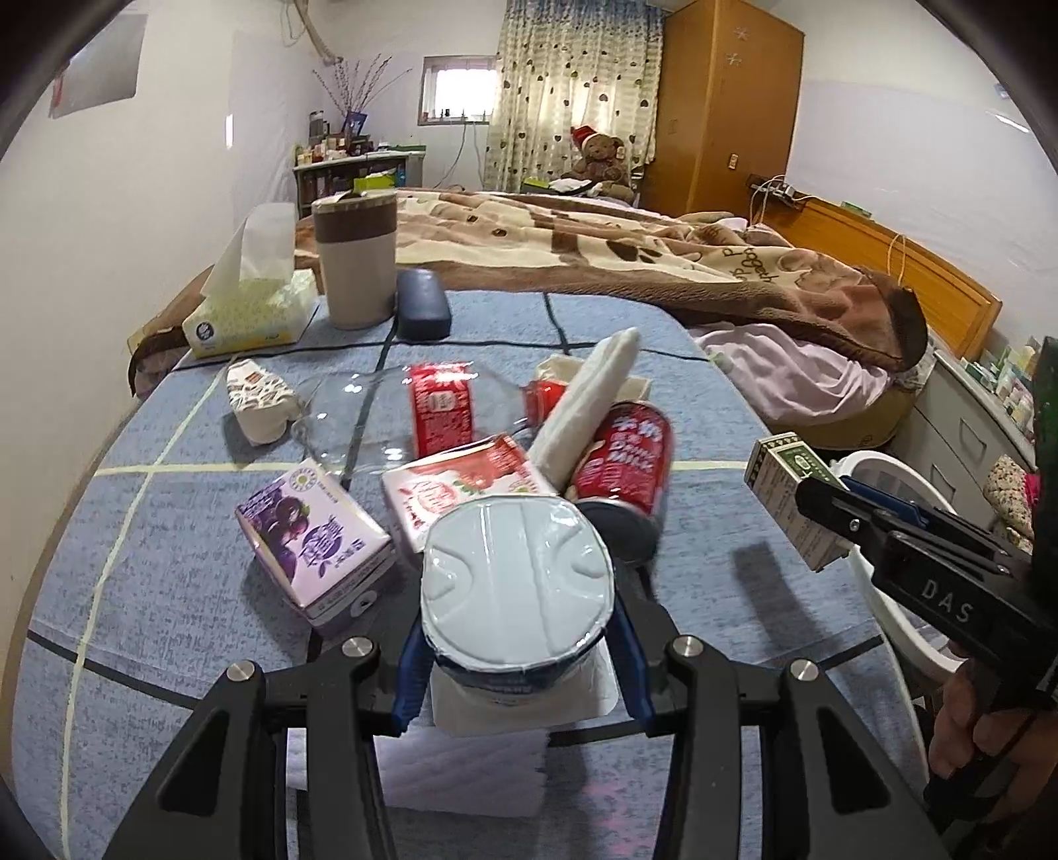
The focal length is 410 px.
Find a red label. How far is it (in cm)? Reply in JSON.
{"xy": [439, 411], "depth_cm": 19.9}
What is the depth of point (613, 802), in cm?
11.4
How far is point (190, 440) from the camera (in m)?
0.231
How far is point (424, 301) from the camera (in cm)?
36.4
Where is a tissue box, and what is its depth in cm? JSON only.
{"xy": [251, 310], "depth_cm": 30.2}
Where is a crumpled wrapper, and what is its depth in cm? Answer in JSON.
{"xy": [262, 400], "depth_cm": 22.6}
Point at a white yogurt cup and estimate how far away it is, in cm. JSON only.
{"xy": [516, 583], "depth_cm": 8.8}
